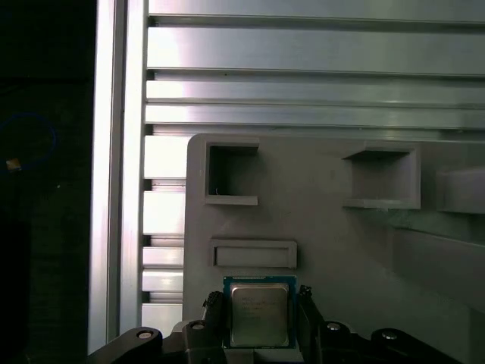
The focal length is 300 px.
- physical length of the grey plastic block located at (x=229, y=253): 56mm
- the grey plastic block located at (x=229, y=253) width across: 17mm
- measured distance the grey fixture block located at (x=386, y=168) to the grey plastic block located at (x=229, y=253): 118mm
